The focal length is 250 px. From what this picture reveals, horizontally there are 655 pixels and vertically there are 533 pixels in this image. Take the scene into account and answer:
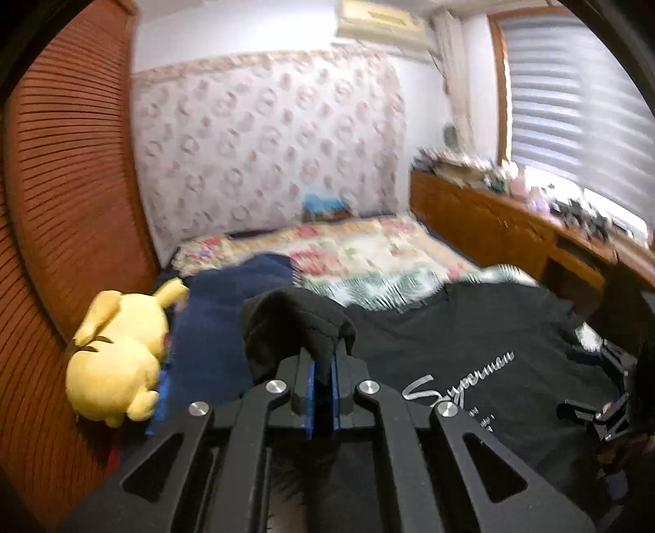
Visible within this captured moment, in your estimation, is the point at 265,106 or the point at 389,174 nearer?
the point at 265,106

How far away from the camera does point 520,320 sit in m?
0.345

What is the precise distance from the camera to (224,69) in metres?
1.335

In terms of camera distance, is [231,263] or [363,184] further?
[363,184]

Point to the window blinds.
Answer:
(573, 123)

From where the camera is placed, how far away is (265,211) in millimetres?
2002

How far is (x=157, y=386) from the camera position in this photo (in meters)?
0.436

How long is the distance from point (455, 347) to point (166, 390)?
373mm

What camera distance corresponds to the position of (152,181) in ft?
5.166

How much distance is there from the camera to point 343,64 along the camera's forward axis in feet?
5.063

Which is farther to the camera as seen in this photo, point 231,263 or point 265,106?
point 265,106

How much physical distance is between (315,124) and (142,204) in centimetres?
144.7

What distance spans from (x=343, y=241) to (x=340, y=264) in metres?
0.250

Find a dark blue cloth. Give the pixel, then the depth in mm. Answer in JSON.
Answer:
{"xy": [213, 320], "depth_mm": 266}

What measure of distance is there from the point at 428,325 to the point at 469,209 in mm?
1612

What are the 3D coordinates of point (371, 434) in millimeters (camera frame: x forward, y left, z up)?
(64, -14, -49)

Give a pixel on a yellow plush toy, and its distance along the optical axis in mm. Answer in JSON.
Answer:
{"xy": [119, 352], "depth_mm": 384}

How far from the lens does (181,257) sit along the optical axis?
1.128 meters

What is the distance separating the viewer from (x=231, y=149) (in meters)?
1.680

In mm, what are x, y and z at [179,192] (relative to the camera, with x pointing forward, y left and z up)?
(1699, 1156, 637)
